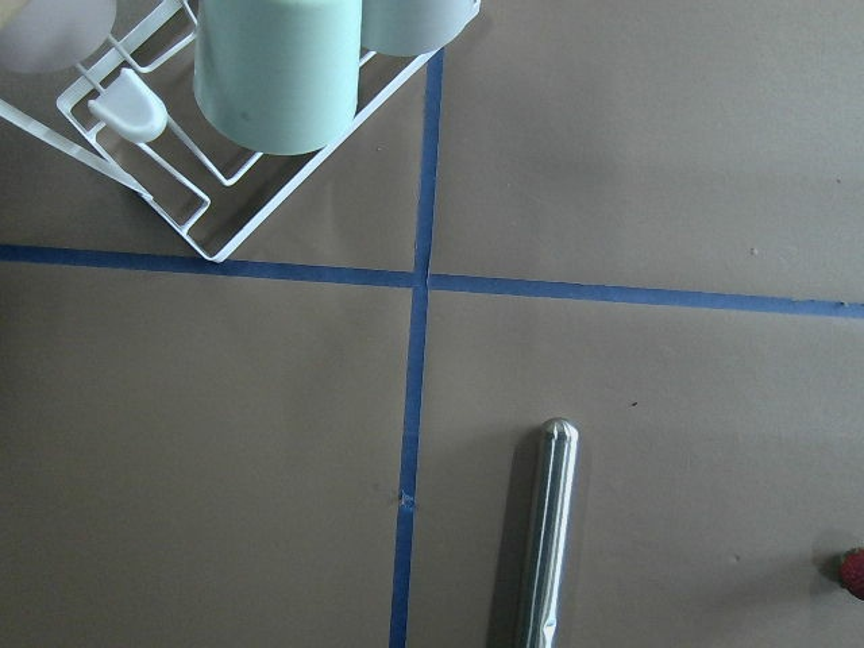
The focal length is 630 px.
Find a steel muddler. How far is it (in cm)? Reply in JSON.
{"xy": [543, 533], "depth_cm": 36.5}
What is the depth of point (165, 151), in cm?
37.4
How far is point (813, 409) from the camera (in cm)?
38.9
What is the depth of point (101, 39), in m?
0.301
